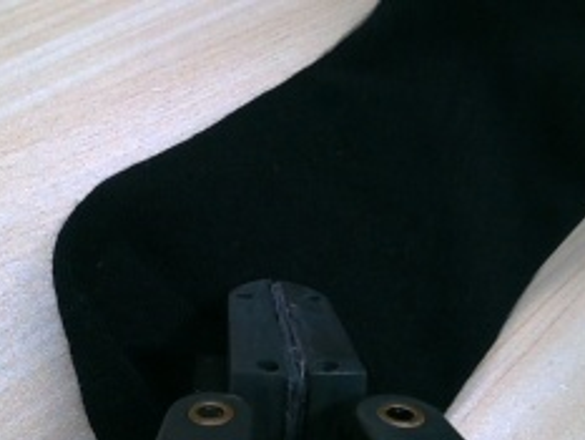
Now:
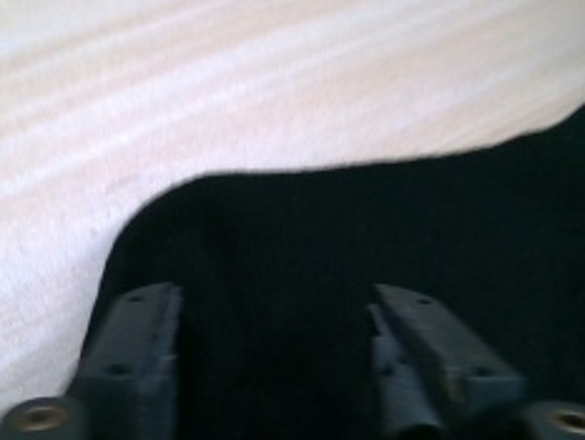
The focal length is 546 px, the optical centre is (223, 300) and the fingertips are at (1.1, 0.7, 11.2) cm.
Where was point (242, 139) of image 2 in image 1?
[114, 115]
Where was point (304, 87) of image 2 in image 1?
[188, 53]
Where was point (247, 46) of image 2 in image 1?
[120, 14]
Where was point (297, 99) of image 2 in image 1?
[178, 66]
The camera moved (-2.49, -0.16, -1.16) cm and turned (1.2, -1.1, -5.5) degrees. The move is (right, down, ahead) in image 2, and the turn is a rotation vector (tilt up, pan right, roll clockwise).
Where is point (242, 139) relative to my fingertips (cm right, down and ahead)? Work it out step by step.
Match in image 1: (114, 115)
Lens distortion: small
Without the rotation = (114, 115) rotated by (-1.2, 1.1, 5.5) degrees = (143, 119)
Disparity in x = 143 − 242 = -99 px
Pixels from centre = 143 − 223 = -80 px
Depth = (focal length × move right − pixels from centre × move ahead) ÷ disparity = (546 × (-2.49) − (-80) × (-1.16)) ÷ (-99) = (-1359.54 − 92.8) ÷ (-99) = -1452.34 ÷ (-99) = 14.7 cm
Right of the camera = (x − centre x) × depth ÷ focal length = (242 − 223) × 14.7 ÷ 546 = 0.5 cm
Down from the camera = (y − centre y) × depth ÷ focal length = (139 − 300) × 14.7 ÷ 546 = -4.3 cm
Offset = (right, down, depth) − fingertips = (0.5, -4.3, 14.7) − (1.1, 0.7, 11.2) = (-0.6, -5.0, 3.5) cm
Is that point where the fingertips would close? no
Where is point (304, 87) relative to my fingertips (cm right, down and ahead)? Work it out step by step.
Match in image 1: (188, 53)
Lens distortion: small
Without the rotation = (188, 53) rotated by (-1.2, 1.1, 5.5) degrees = (222, 65)
Disparity in x = 222 − 304 = -82 px
Pixels from centre = 222 − 223 = -1 px
Depth = (focal length × move right − pixels from centre × move ahead) ÷ disparity = (546 × (-2.49) − (-1) × (-1.16)) ÷ (-82) = (-1359.54 − 1.16) ÷ (-82) = -1360.7 ÷ (-82) = 16.6 cm
Right of the camera = (x − centre x) × depth ÷ focal length = (304 − 223) × 16.6 ÷ 546 = 2.5 cm
Down from the camera = (y − centre y) × depth ÷ focal length = (87 − 300) × 16.6 ÷ 546 = -6.5 cm
Offset = (right, down, depth) − fingertips = (2.5, -6.5, 16.6) − (1.1, 0.7, 11.2) = (1.4, -7.2, 5.4) cm
Is that point where the fingertips would close? no
